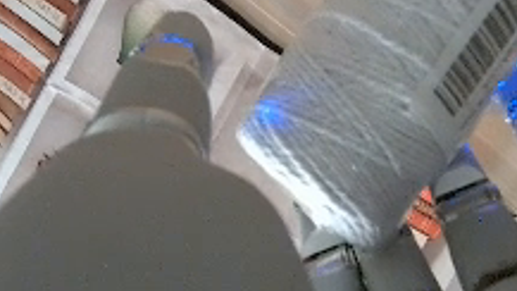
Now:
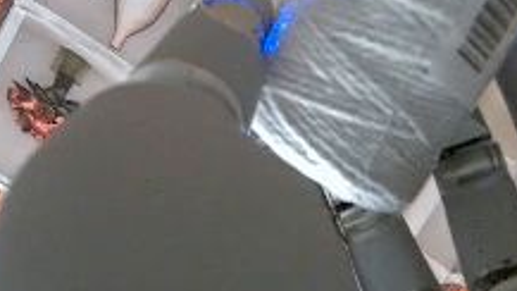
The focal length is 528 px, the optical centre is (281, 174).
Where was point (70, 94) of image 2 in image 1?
hidden
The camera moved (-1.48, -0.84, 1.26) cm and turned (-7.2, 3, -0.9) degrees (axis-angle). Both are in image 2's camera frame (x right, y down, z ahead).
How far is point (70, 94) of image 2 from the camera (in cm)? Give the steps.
Match in image 1: hidden, so can't triangulate
Estimated depth ~ 66.4 cm
